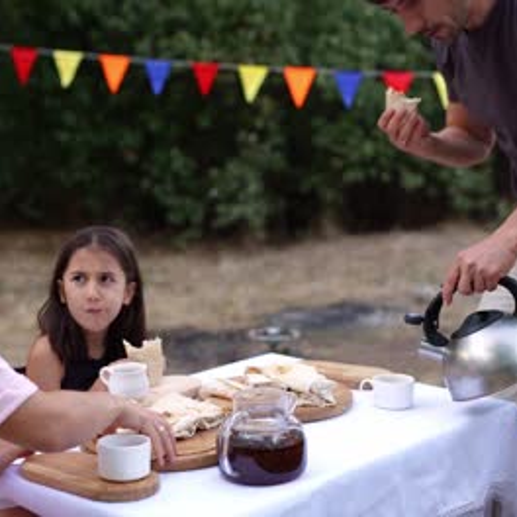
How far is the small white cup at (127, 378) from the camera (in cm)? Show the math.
Edges: (99, 378), (149, 378)
Actual span ≈ 11.0 cm
Span in pixels = 149 - 99 = 50 px
Focal length ≈ 1010 px
Distance = focal length × actual span / span in pixels = 1010 × 11.0 / 50 = 222.2 cm
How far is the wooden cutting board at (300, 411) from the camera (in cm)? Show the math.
Edges: (224, 410), (353, 397)
Actual span ≈ 29.2 cm
Span in pixels = √((353 - 224)² + (410 - 397)²) = 130 px
Distance = focal length × actual span / span in pixels = 1010 × 29.2 / 130 = 226.9 cm
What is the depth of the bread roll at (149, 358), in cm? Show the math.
Edges: (153, 338), (153, 386)
Actual span ≈ 12.0 cm
Span in pixels = 386 - 338 = 48 px
Distance = focal length × actual span / span in pixels = 1010 × 12.0 / 48 = 252.5 cm
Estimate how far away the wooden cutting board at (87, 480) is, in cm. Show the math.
Edges: (27, 458), (153, 495)
Actual span ≈ 24.1 cm
Span in pixels = √((153 - 27)² + (495 - 458)²) = 131 px
Distance = focal length × actual span / span in pixels = 1010 × 24.1 / 131 = 185.8 cm
